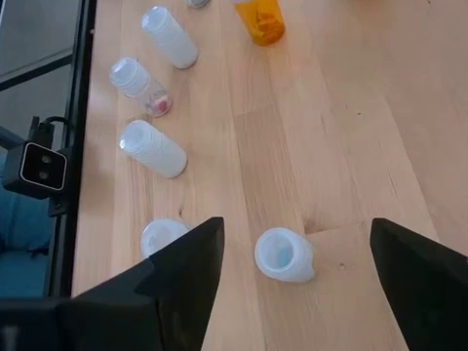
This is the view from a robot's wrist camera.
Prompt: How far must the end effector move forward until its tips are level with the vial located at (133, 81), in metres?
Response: 0.216 m.

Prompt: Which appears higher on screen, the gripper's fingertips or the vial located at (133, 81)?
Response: The vial located at (133, 81).

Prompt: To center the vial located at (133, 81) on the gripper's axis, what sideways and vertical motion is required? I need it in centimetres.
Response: 14.3 cm left / 3.4 cm up.

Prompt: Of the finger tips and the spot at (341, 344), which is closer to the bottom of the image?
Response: The spot at (341, 344).

